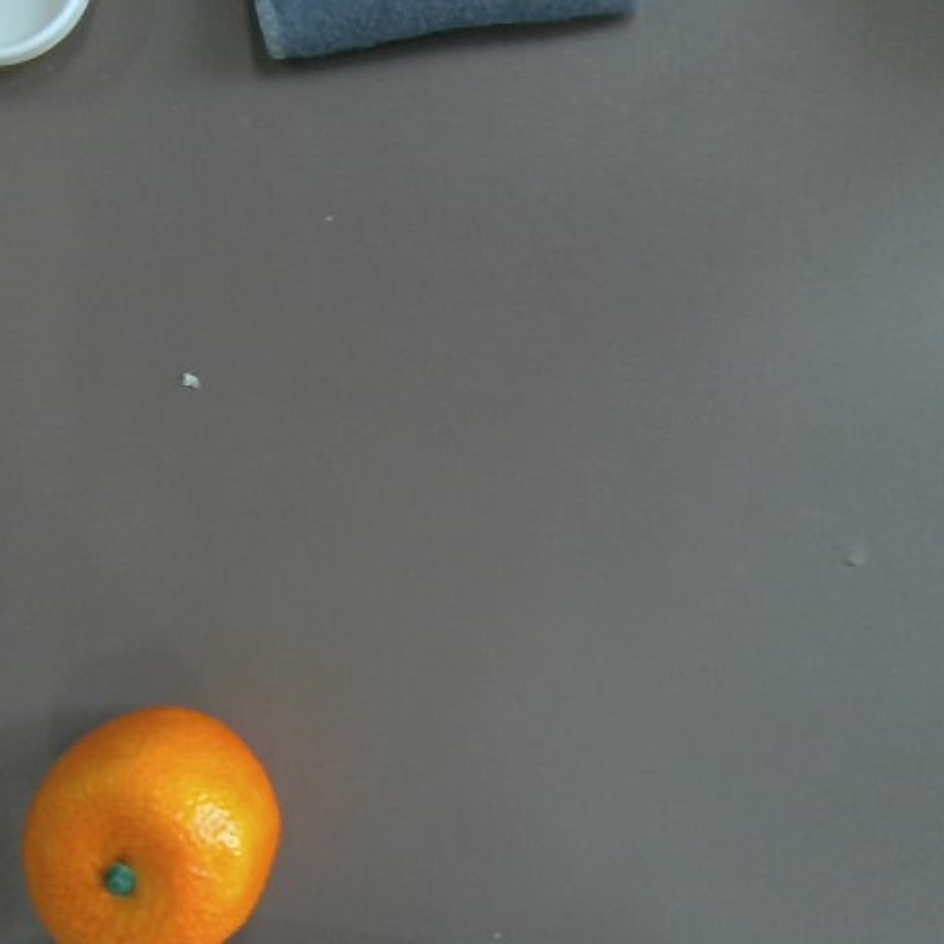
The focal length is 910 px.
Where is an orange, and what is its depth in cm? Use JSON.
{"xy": [154, 817], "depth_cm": 24.5}
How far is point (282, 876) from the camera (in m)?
0.298
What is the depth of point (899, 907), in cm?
28.2
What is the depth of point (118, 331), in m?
0.307
